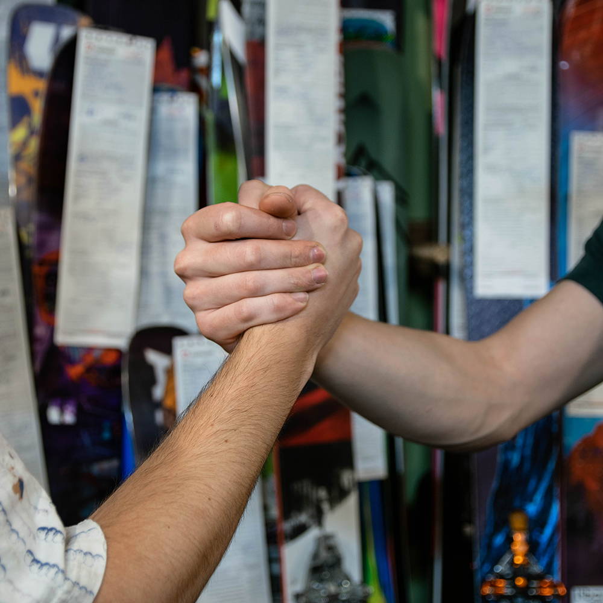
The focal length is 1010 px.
Q1. Depth of the snowboard near (x=538, y=441) from the viewer? Answer in m. Reply in plain English.
A1. Maybe 2.09 m.

